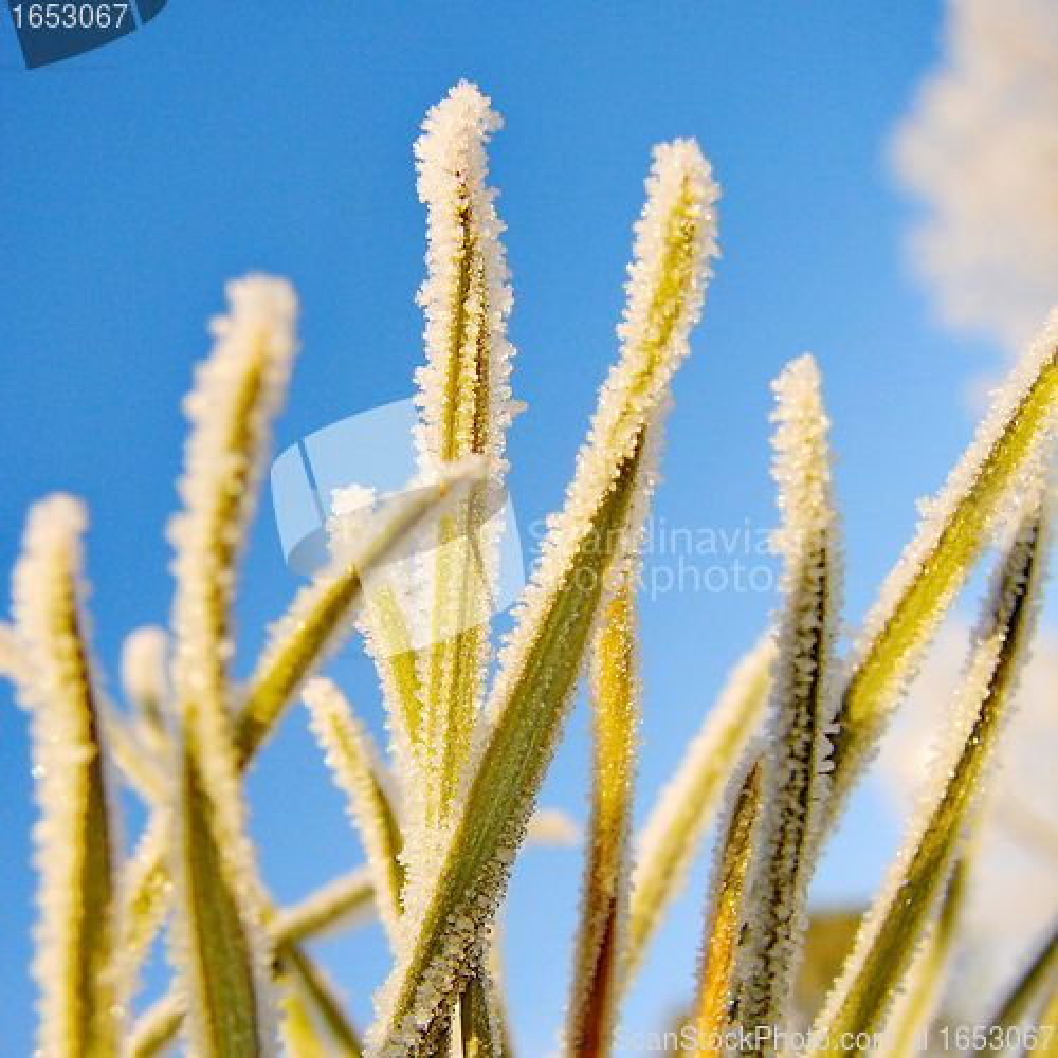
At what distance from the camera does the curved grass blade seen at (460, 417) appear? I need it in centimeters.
10.7
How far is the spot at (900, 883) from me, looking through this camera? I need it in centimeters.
11.6
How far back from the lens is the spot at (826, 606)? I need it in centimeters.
10.1
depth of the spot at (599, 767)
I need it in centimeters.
11.5
